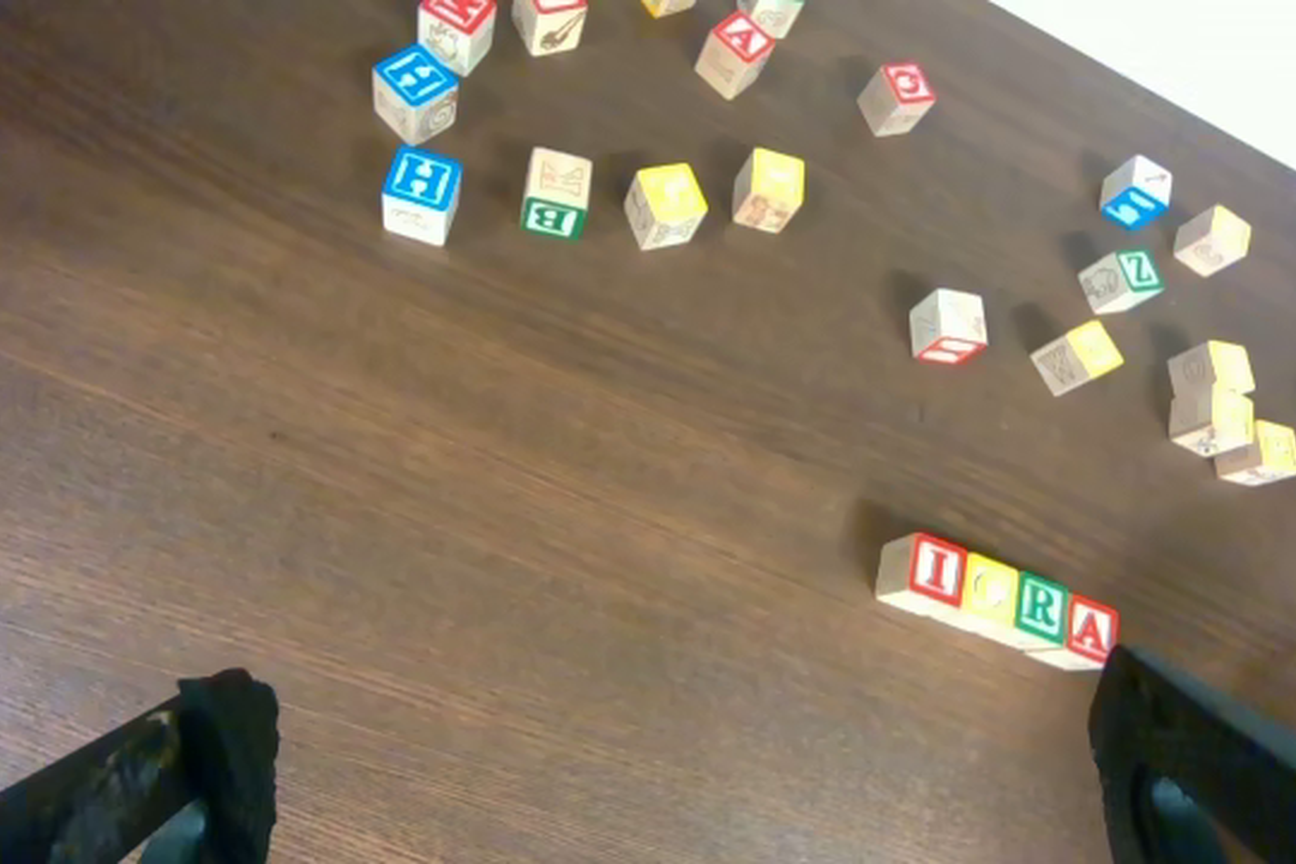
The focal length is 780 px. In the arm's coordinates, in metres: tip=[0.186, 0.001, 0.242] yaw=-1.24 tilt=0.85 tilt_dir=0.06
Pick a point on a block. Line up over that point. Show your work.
Block: pixel (411, 80)
Going straight down, the gripper lands at: (482, 714)
Gap right in the picture ≈ -0.061 m
Gap up in the picture ≈ 0.290 m
Picture right, in the arm's axes = (cos(yaw), sin(yaw)) = (cos(-1.24), sin(-1.24)) = (0.325, -0.946)
Picture up, in the arm's axes = (-sin(yaw), cos(yaw)) = (0.946, 0.325)
Move = gap right × picture right + gap up × picture up = -0.061 × (0.325, -0.946) + 0.290 × (0.946, 0.325) = (0.255, 0.152) m
New position = tip + move = (0.186, 0.001) + (0.255, 0.152) = (0.441, 0.153) m
Distance to move = √(0.255² + 0.152²) = 0.297 m
Lined up already (within 0.02 m)? 0.297 ≥ 0.02, so no
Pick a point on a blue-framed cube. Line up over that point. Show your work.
Blue-framed cube: pixel (423, 188)
Going straight down, the gripper lands at: (482, 714)
Gap right in the picture ≈ -0.049 m
Gap up in the picture ≈ 0.229 m
Picture right, in the arm's axes = (cos(yaw), sin(yaw)) = (cos(-1.24), sin(-1.24)) = (0.325, -0.946)
Picture up, in the arm's axes = (-sin(yaw), cos(yaw)) = (0.946, 0.325)
Move = gap right × picture right + gap up × picture up = -0.049 × (0.325, -0.946) + 0.229 × (0.946, 0.325) = (0.201, 0.121) m
New position = tip + move = (0.186, 0.001) + (0.201, 0.121) = (0.387, 0.122) m
Distance to move = √(0.201² + 0.121²) = 0.235 m
Lined up already (within 0.02 m)? 0.235 ≥ 0.02, so no
